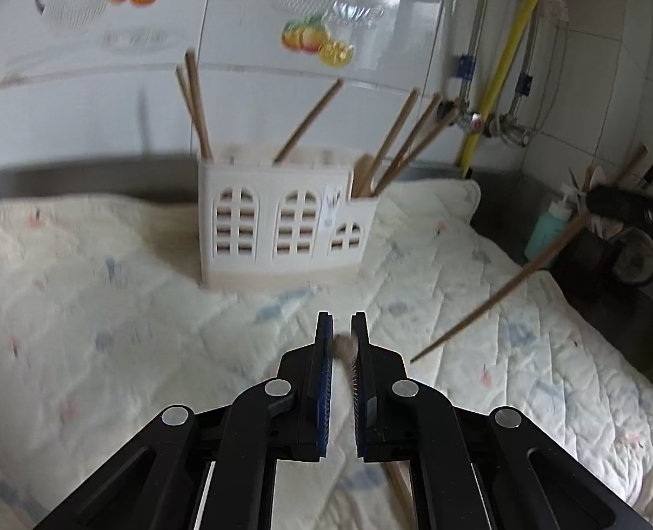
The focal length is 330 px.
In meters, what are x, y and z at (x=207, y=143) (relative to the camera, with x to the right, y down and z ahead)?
(-0.103, -0.101, 0.258)

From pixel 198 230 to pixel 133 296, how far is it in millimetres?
121

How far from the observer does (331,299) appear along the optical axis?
1.202 ft

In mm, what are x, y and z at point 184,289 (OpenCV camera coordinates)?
(-153, 28, 335)

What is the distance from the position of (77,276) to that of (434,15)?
59.1cm

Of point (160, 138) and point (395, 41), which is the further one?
point (395, 41)

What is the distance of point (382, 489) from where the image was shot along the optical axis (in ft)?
0.633

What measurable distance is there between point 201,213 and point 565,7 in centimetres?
72.2

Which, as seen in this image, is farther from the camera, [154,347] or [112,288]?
[112,288]

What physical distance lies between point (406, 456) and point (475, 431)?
0.059 ft

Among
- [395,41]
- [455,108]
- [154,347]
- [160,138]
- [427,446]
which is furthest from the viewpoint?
[455,108]

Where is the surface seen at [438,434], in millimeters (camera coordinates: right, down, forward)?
(24, 38, 63)

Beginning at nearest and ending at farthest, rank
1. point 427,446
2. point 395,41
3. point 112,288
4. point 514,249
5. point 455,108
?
1. point 427,446
2. point 112,288
3. point 395,41
4. point 455,108
5. point 514,249

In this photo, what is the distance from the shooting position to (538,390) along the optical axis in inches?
10.85

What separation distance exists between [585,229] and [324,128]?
18.47 inches

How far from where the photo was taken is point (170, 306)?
1.012 ft

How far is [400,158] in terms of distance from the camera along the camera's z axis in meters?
0.314

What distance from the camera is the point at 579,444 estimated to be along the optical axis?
8.47 inches

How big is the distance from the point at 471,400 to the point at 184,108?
44.0cm

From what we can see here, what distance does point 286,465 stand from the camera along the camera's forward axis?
20.2 cm

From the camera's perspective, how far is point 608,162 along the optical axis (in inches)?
17.00

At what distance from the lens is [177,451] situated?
6.0cm
